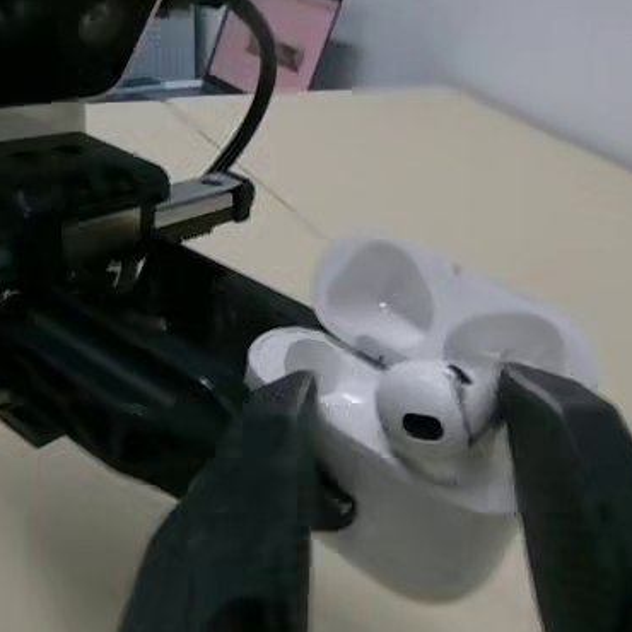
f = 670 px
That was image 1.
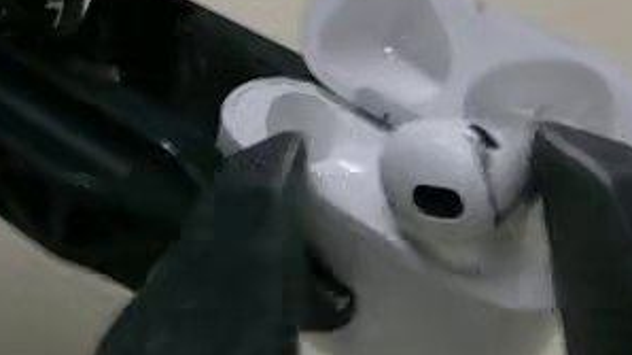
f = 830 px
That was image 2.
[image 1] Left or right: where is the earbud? right
